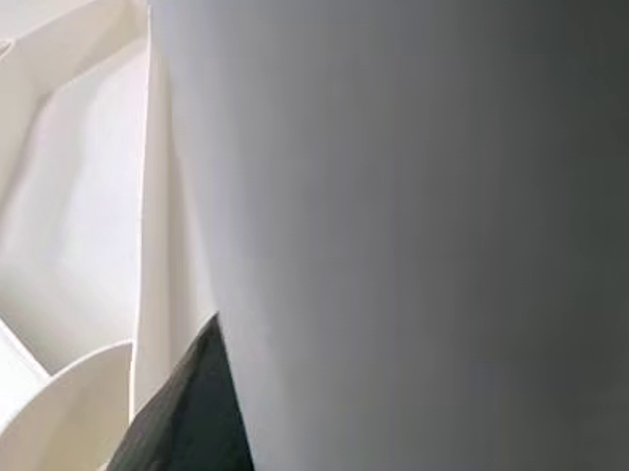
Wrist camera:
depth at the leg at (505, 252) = 4.9 centimeters
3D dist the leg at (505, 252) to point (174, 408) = 3.7 centimeters
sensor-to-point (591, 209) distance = 4.6 centimeters
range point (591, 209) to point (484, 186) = 0.8 centimeters
